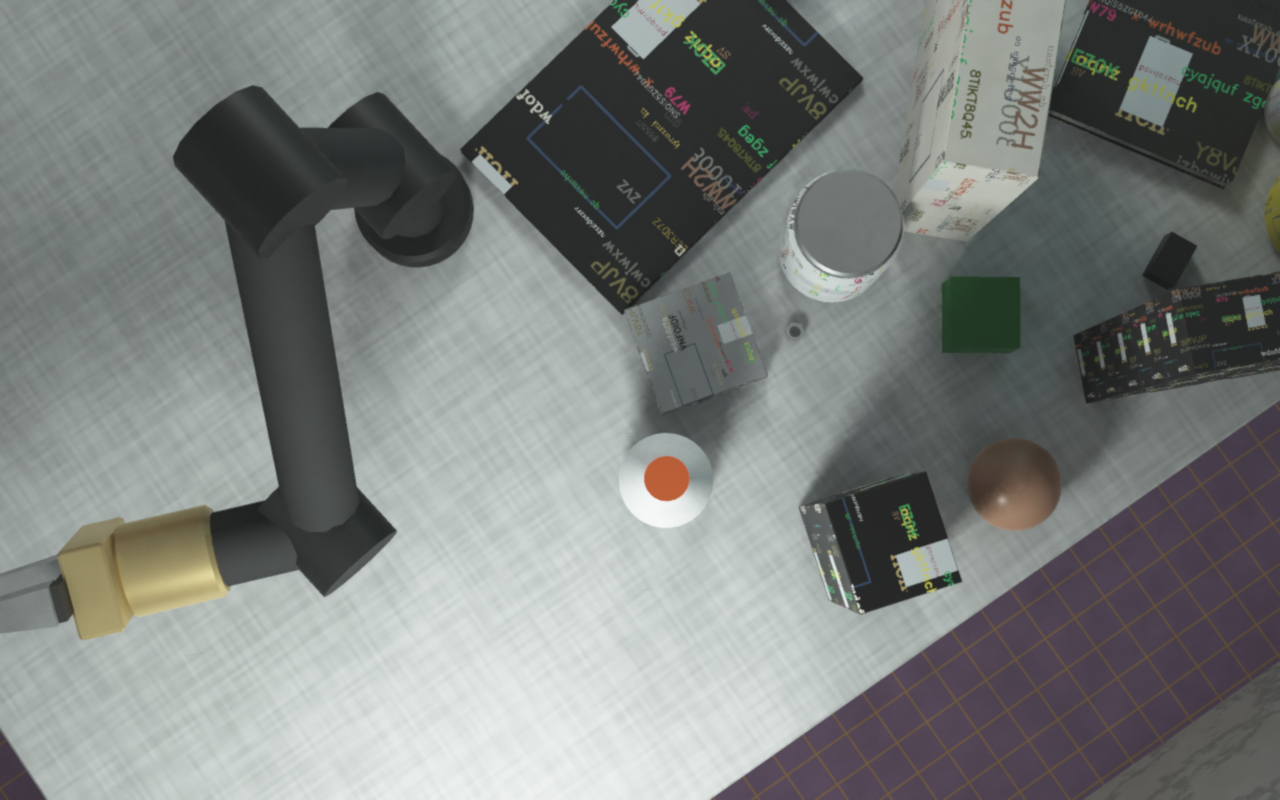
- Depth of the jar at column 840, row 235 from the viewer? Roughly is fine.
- Roughly 1.3 metres
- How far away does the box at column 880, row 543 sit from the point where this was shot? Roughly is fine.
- Roughly 1.2 metres
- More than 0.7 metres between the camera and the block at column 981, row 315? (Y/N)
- Y
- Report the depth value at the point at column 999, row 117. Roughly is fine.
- Roughly 1.1 metres
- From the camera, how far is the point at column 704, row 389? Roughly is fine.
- Roughly 1.4 metres
